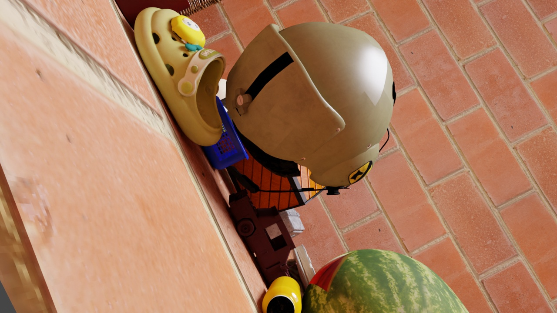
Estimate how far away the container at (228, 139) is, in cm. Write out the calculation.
Edge pixels: (216, 96), (245, 159)
Actual span ~ 11.5 cm
Span in pixels = sqrt((245 - 216)**2 + (159 - 96)**2) = 69 px
Focal length ~ 400 px
Distance = focal length * actual span / span in pixels = 400 * 11.5 / 69 = 66.7 cm
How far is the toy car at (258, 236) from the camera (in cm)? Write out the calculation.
Edge pixels: (240, 190), (286, 276)
Actual span ~ 14.3 cm
Span in pixels = sqrt((286 - 240)**2 + (276 - 190)**2) = 98 px
Distance = focal length * actual span / span in pixels = 400 * 14.3 / 98 = 58.4 cm
